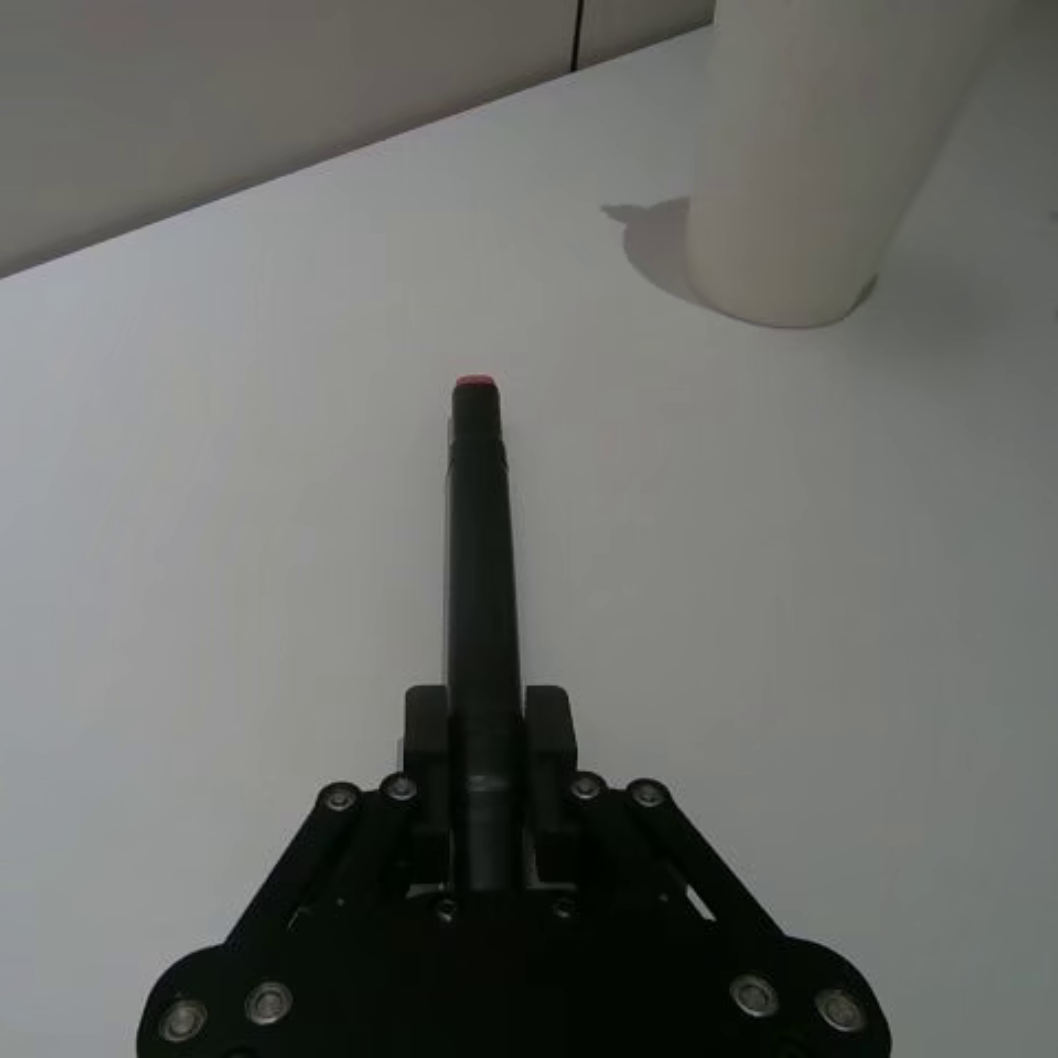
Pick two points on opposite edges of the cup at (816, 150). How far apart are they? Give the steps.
Real span ≈ 6.9 cm
Edge pixels: (699, 132), (929, 168)
Span in the image = sqrt((929 - 699)^2 + (168 - 132)^2) = 233 px
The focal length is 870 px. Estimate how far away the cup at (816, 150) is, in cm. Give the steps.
Depth = focal length * real span / span in the image = 870 * 6.9 / 233 = 25.8 cm
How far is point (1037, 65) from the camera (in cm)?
49.8
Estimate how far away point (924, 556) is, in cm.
22.4
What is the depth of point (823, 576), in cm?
21.8
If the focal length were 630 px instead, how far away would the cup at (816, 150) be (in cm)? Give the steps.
Depth = focal length * real span / span in the image = 630 * 6.9 / 233 = 18.7 cm
